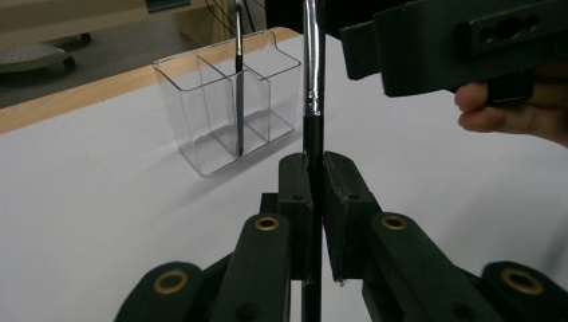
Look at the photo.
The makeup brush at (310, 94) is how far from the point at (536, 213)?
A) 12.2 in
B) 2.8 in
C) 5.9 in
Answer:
A) 12.2 in
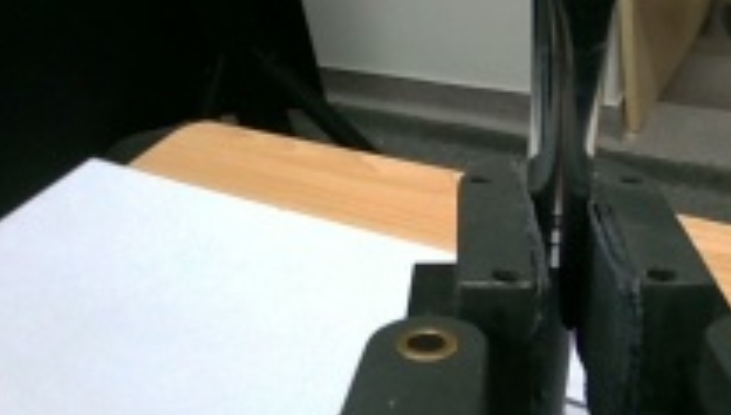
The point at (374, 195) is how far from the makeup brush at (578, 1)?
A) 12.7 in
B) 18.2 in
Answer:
B) 18.2 in
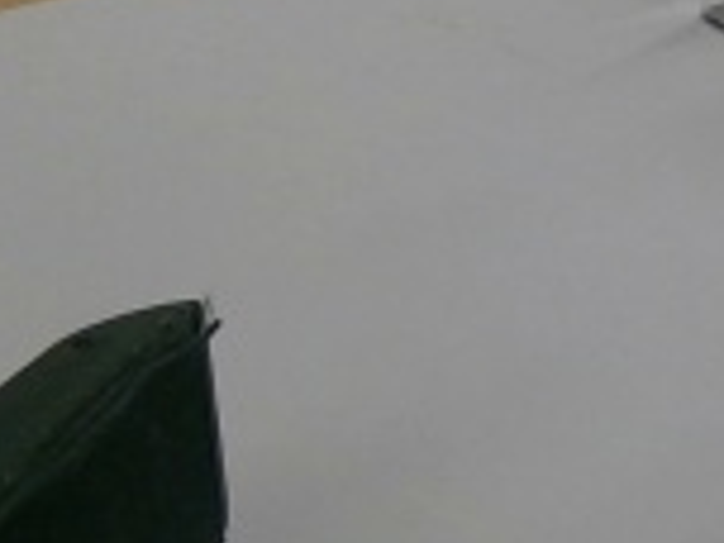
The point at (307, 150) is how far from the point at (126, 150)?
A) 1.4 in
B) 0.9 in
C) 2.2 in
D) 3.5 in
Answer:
C) 2.2 in
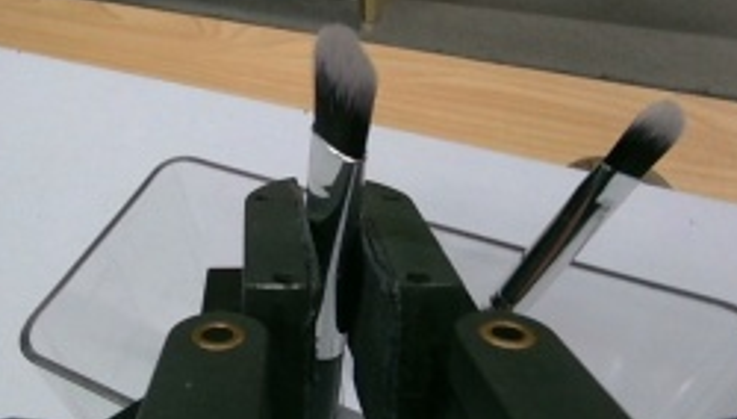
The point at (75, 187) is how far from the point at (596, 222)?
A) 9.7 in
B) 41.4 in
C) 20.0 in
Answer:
A) 9.7 in
